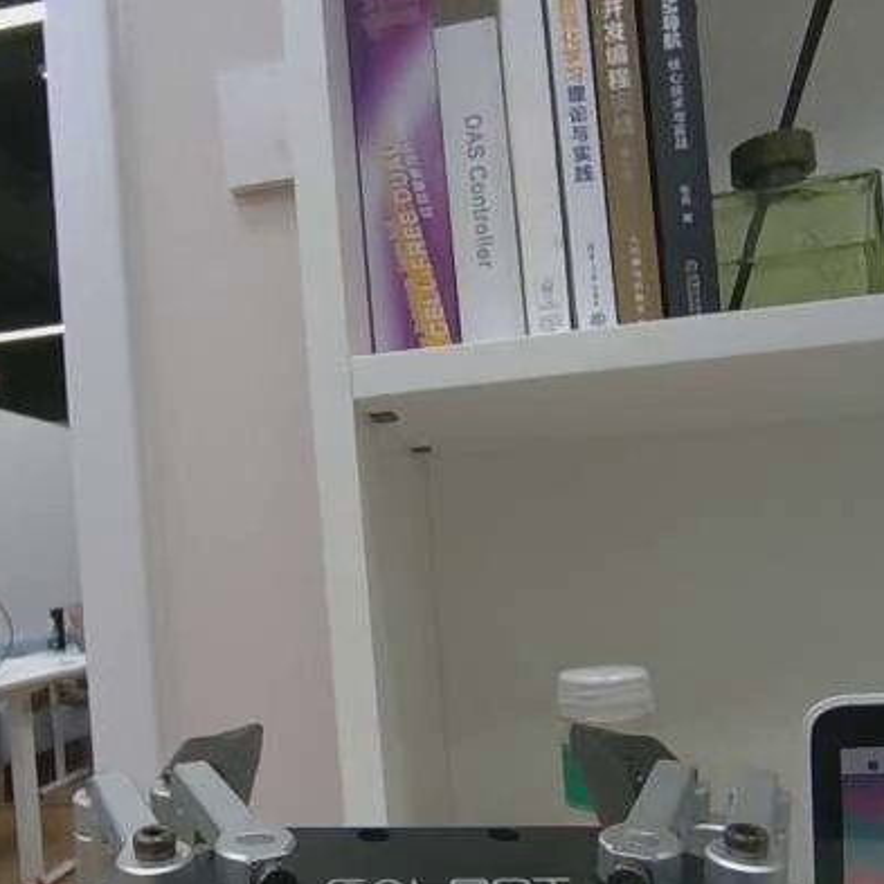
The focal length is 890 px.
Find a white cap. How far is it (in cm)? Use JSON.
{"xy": [601, 700], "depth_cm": 37.0}
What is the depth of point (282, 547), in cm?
63.7
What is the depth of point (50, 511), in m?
5.658
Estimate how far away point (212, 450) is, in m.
0.648
